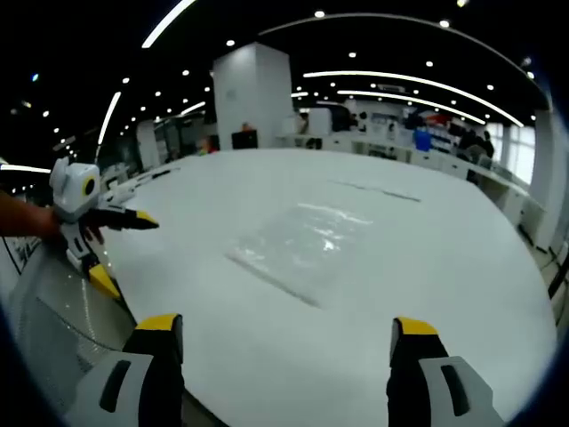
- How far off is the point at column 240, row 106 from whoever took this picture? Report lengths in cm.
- 229.6 cm
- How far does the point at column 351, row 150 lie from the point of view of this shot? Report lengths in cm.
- 211.8 cm
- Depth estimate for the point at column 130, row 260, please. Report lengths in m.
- 0.279 m
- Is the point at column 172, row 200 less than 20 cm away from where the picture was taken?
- Nope
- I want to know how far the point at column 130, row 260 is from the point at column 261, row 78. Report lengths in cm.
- 284.7 cm
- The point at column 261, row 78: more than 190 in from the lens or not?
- Nope
